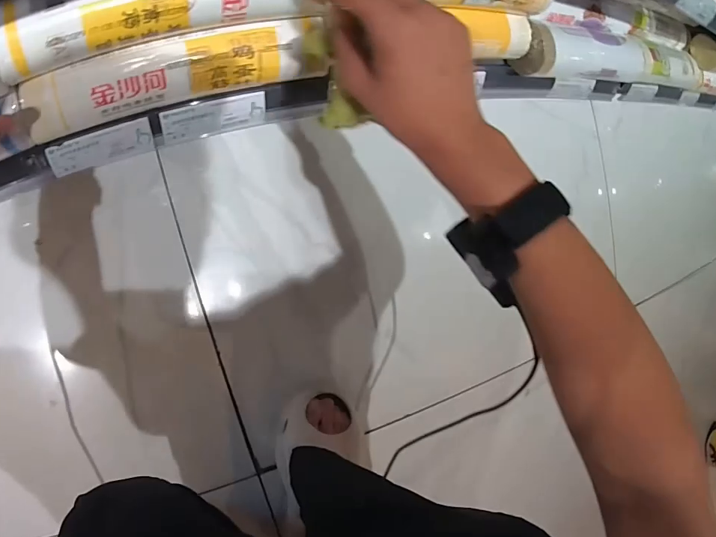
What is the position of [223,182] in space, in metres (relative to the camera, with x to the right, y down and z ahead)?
(-0.164, -0.111, 0.554)

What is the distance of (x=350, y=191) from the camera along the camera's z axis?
2.034 feet

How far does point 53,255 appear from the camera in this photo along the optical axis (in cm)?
46.9

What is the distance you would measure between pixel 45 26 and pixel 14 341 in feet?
1.36

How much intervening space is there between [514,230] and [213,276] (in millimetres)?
409

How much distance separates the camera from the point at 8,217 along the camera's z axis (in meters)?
0.44

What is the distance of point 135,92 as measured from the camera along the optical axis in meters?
0.30

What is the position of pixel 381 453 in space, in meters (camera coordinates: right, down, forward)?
(0.042, 0.286, 0.682)

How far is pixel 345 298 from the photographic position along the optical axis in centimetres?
63.0

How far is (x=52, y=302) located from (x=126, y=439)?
0.21 meters

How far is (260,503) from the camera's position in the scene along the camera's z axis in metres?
0.60

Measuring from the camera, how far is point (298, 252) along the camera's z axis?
23.38 inches

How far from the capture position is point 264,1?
0.28 metres

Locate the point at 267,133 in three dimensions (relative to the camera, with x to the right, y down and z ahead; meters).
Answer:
(-0.112, -0.177, 0.572)

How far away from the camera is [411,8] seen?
0.767ft
